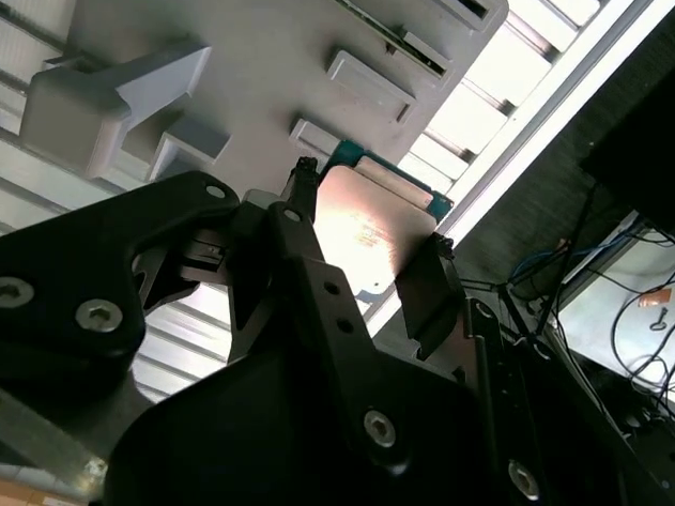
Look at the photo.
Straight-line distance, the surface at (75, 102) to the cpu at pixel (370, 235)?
They're about 4 inches apart.

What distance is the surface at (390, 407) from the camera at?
Its depth is about 3 inches.

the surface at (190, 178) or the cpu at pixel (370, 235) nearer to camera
The surface at (190, 178), it seems.

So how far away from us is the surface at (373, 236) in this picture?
The depth is 6 inches.

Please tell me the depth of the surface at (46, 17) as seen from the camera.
The camera is 10 inches from the surface at (46, 17).

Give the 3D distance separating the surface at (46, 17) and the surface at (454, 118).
10 inches

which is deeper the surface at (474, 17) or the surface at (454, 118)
It would be the surface at (454, 118).

